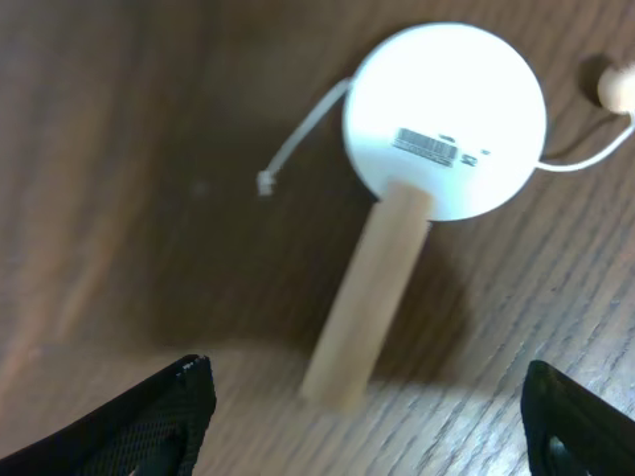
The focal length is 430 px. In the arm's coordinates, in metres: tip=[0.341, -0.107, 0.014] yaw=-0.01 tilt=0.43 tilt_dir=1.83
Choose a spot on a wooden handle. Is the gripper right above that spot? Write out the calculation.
Wooden handle: pixel (372, 294)
Where the gripper would land: (371, 366)
Offset right in the image ≈ 0.000 m
Offset up in the image ≈ 0.019 m
Image right, in the arm's axes = (cos(yaw), sin(yaw)) = (cos(-0.01), sin(-0.01)) = (1.000, -0.010)
Image up, in the arm's axes = (-sin(yaw), cos(yaw)) = (0.010, 1.000)
Move = offset right × image right + offset up × image up = 0.000 × (1.000, -0.010) + 0.019 × (0.010, 1.000) = (0.000, 0.019) m
Target = tip + move = (0.341, -0.107) + (0.000, 0.019) = (0.341, -0.088) m
Length of the move = √(0.000² + 0.019²) = 0.019 m
Lined up (within 0.02 m)? 0.019 < 0.02, so yes
